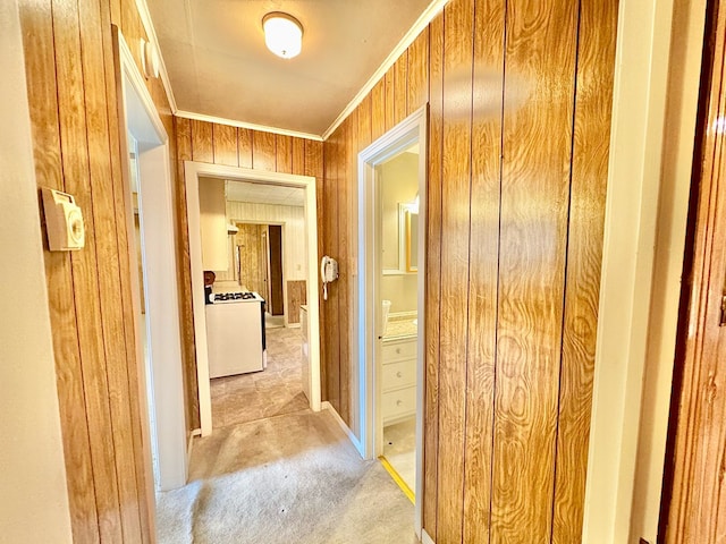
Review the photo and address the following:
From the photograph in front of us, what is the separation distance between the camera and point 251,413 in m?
2.65

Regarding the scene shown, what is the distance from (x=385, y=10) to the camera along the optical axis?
4.00ft

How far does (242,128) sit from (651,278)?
2.60 metres

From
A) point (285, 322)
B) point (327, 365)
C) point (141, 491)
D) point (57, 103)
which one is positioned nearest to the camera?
point (57, 103)

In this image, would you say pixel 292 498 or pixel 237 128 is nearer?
pixel 292 498

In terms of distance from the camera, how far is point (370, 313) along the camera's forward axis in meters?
1.94

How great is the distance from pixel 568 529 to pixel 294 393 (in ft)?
8.63

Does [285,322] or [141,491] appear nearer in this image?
[141,491]

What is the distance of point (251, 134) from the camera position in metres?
2.33

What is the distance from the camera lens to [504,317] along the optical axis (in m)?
0.98

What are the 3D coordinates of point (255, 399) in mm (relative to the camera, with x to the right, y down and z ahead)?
(-1097, 1306, 2904)

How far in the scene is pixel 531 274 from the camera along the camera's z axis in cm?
89

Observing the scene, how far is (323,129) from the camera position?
2.43m

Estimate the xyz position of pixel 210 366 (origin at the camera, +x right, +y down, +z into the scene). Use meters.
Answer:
(-1.80, 1.12, 3.35)

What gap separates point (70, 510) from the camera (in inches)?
23.2

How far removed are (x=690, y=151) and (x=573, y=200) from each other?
304 mm

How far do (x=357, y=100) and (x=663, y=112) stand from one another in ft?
5.85

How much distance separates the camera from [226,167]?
2240mm

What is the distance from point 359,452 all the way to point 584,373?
71.8 inches

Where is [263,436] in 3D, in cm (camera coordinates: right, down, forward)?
(-80, 133, 229)

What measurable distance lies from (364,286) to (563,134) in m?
1.38

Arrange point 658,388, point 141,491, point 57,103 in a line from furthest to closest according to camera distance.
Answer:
point 141,491 → point 57,103 → point 658,388

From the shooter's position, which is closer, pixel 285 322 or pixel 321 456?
pixel 321 456
